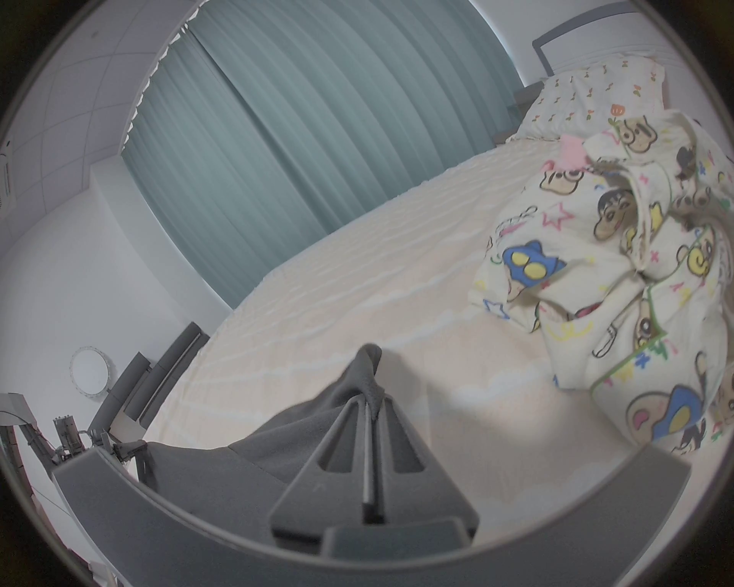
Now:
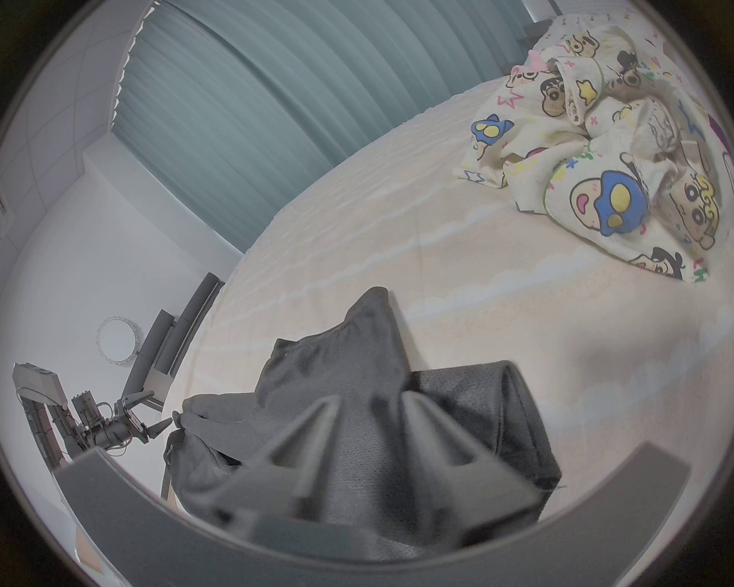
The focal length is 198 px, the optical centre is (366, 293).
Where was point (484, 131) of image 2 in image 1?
[525, 268]
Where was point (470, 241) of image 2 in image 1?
[495, 427]
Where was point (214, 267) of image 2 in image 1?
[199, 317]
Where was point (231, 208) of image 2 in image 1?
[222, 259]
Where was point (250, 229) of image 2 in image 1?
[240, 283]
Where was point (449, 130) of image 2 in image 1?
[451, 217]
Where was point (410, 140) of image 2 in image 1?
[407, 221]
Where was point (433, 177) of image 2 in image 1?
[440, 293]
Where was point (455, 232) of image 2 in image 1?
[475, 405]
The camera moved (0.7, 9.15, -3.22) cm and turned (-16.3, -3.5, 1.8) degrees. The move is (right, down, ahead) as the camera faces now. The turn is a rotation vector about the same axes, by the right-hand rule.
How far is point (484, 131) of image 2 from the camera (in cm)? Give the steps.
In image 1: (525, 268)
Lens distortion: too large to triangulate
Depth by eye ≈ 12.5 cm
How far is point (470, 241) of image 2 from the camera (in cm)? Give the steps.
In image 1: (495, 427)
Lens distortion: too large to triangulate
Depth by eye ≈ 14.2 cm
